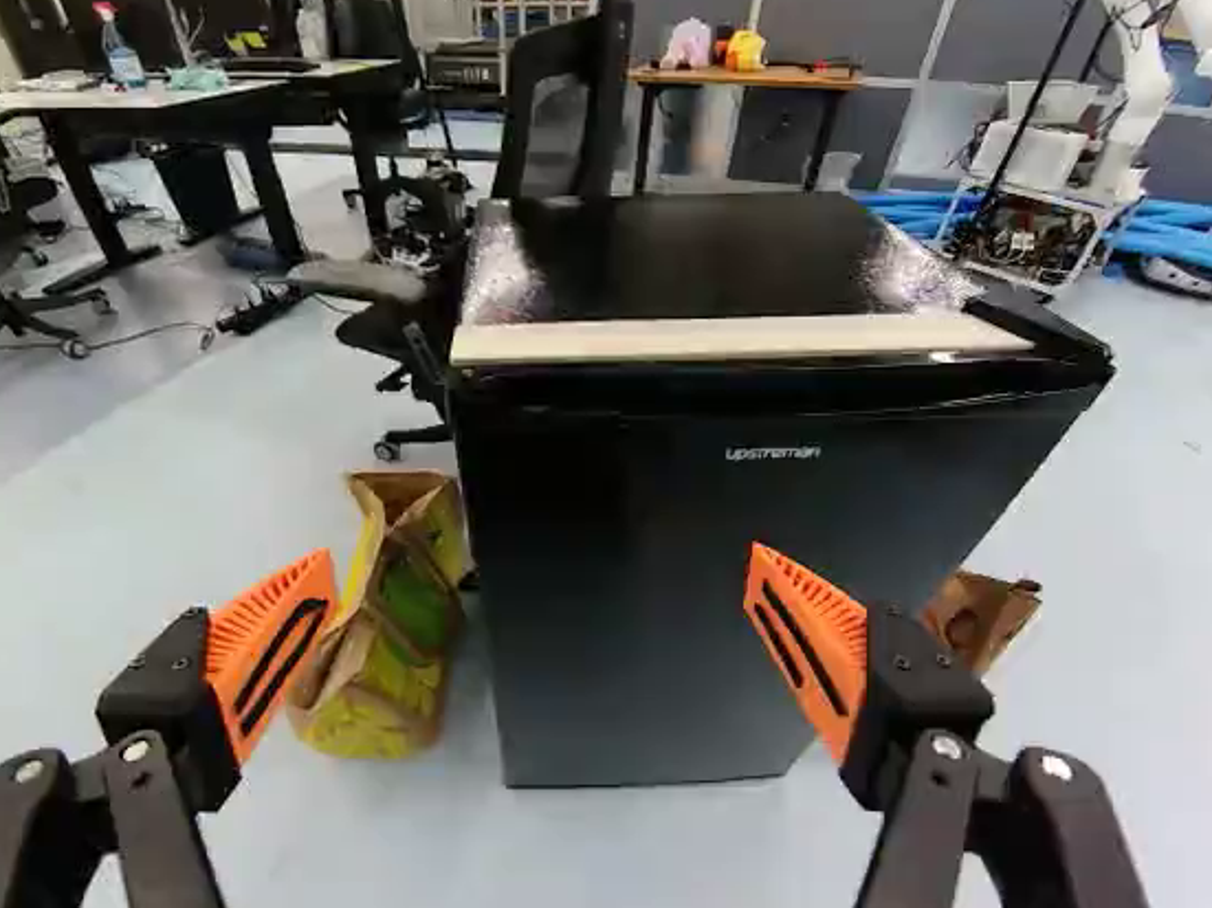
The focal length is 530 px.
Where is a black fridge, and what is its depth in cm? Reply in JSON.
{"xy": [693, 379], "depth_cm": 35.5}
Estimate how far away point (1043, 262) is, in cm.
206.7
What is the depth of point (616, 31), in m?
0.72
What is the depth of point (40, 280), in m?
2.50
